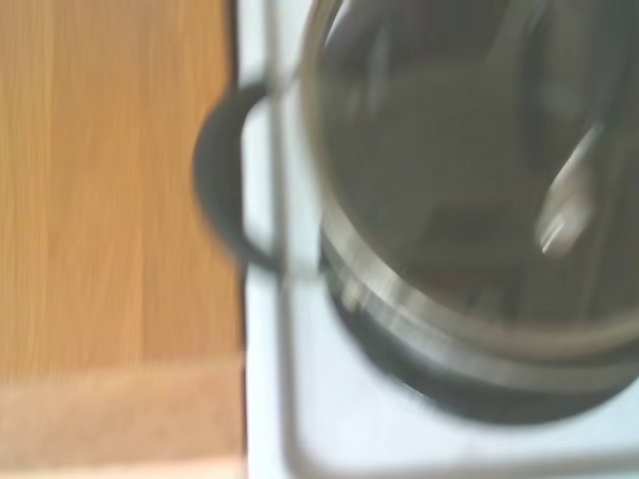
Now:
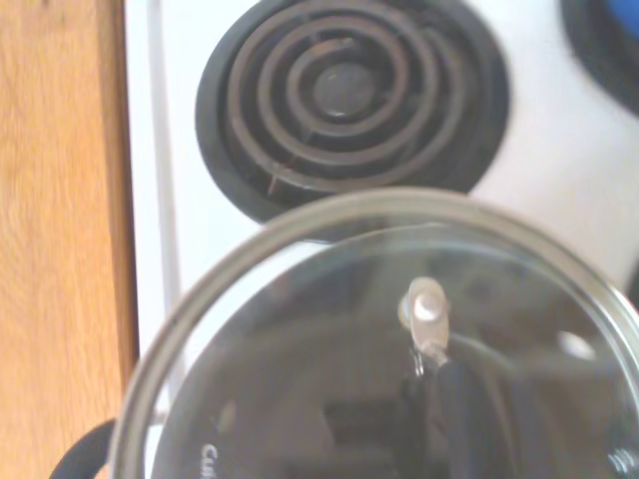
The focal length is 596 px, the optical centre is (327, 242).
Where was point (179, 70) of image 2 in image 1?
out of view
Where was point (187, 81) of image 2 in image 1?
out of view
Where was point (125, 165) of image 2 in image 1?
out of view
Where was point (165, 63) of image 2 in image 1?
out of view
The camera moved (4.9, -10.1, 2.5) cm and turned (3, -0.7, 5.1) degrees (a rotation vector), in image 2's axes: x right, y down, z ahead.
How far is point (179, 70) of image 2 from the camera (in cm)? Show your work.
Match in image 1: out of view, so can't triangulate
Estimated depth: about 36.4 cm
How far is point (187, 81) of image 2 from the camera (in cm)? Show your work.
Match in image 1: out of view, so can't triangulate
Estimated depth: about 36.3 cm
